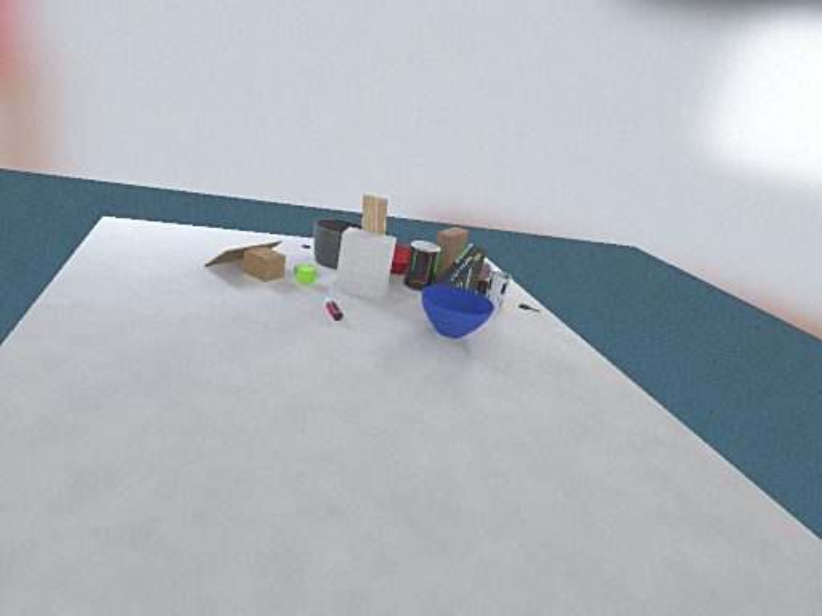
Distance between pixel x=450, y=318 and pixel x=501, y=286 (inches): 12
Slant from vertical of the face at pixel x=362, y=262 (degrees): 0
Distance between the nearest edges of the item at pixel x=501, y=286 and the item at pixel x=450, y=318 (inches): 6
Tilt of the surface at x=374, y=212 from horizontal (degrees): 60
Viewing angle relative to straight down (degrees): 68
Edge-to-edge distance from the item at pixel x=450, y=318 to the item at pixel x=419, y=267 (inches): 6
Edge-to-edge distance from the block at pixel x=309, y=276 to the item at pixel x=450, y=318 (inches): 11
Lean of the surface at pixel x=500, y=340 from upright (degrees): 90
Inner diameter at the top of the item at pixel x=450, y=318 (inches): 6
